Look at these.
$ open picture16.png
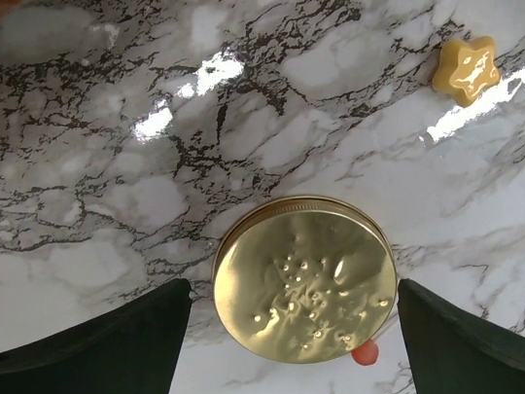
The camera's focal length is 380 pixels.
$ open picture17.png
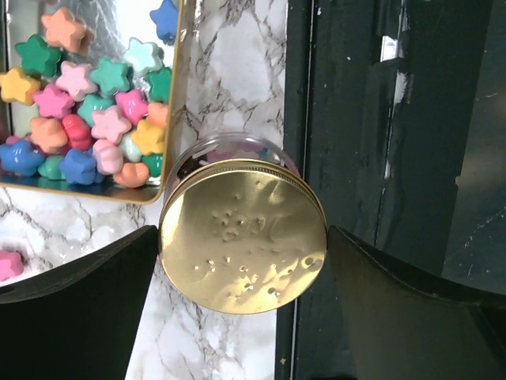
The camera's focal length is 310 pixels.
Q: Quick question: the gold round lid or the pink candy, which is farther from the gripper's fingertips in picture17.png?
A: pink candy
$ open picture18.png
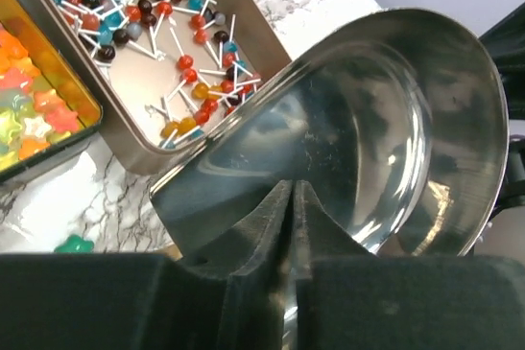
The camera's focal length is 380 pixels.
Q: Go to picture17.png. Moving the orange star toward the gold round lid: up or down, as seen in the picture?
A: down
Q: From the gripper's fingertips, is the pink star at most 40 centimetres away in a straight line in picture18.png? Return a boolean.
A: true
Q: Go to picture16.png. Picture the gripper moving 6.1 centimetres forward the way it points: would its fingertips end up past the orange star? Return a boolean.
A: true
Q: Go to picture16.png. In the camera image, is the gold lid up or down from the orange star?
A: down
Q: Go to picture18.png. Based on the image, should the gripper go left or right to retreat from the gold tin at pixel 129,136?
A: right
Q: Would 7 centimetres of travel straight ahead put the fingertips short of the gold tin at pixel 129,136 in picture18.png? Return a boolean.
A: true
